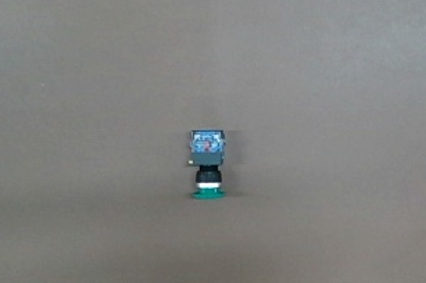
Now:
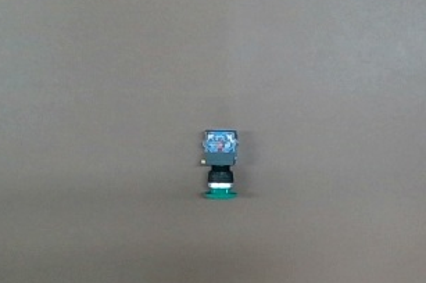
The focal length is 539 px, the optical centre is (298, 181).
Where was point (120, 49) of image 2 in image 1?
[104, 52]
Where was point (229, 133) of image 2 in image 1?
[216, 133]
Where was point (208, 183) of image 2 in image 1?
[197, 183]
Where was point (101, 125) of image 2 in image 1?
[89, 128]
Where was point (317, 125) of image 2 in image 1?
[303, 122]
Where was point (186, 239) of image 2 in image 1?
[177, 240]
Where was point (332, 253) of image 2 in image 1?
[323, 250]
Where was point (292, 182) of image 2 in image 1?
[280, 180]
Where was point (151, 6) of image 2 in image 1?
[134, 8]
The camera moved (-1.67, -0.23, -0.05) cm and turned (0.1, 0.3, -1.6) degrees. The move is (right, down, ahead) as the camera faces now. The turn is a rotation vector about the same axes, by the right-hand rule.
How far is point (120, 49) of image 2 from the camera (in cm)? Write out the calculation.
Same point in image 1: (104, 52)
Lens distortion: small
Without the rotation = (104, 52) rotated by (-0.1, -0.3, 1.6) degrees = (105, 47)
Disparity in x = 105 - 120 = -15 px
Pixels from centre = 105 - 298 = -193 px
Depth = (focal length * move right - pixels from centre * move ahead) / disparity = (539 * (-1.67) - (-193) * (-0.05)) / (-15) = (-900.13 - 9.65) / (-15) = -909.78 / (-15) = 60.7 cm
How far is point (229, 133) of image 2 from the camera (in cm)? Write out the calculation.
Same point in image 1: (216, 133)
Lens distortion: small
Without the rotation = (216, 133) rotated by (-0.1, -0.3, 1.6) degrees = (214, 132)
Disparity in x = 214 - 229 = -15 px
Pixels from centre = 214 - 298 = -84 px
Depth = (focal length * move right - pixels from centre * move ahead) / disparity = (539 * (-1.67) - (-84) * (-0.05)) / (-15) = (-900.13 - 4.2) / (-15) = -904.33 / (-15) = 60.3 cm
